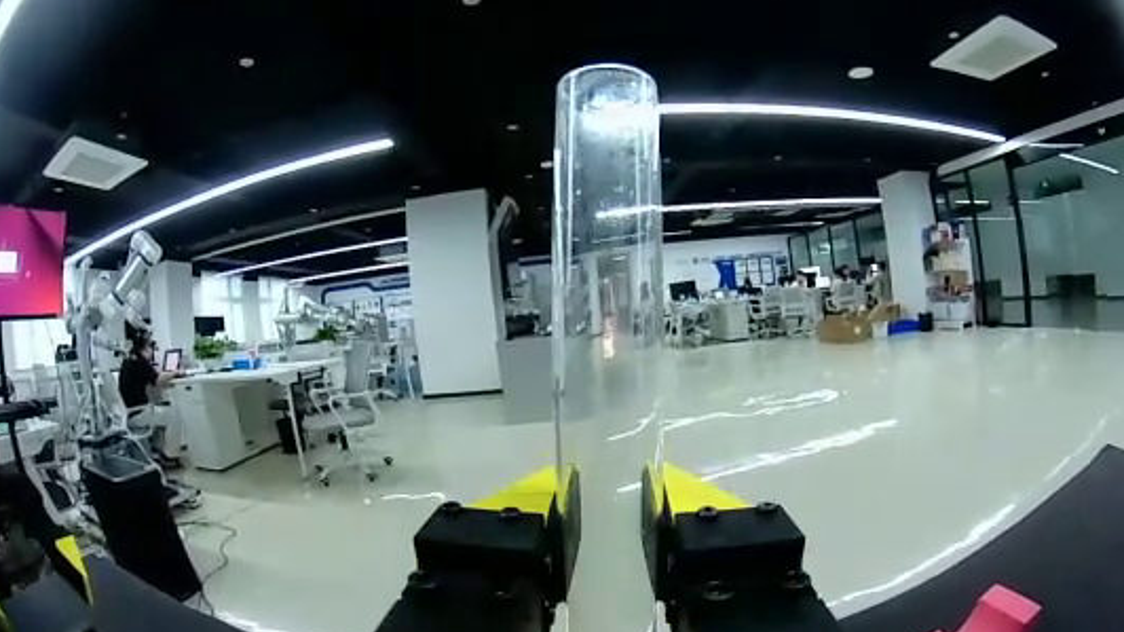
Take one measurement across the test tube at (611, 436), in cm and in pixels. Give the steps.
Physical size ≈ 2.2 cm
Endpoints: (556, 436), (660, 436)
Size in pixels = 660 - 556 = 104 px
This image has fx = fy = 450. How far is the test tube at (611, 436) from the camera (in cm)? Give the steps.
Depth = focal length · physical size / size in pixels = 450 · 2.2 / 104 = 9.5 cm
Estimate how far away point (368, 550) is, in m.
1.532
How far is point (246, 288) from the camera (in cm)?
470.6
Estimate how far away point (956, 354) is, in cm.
380.3
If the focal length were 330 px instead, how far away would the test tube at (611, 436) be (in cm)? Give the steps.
Depth = focal length · physical size / size in pixels = 330 · 2.2 / 104 = 7.0 cm
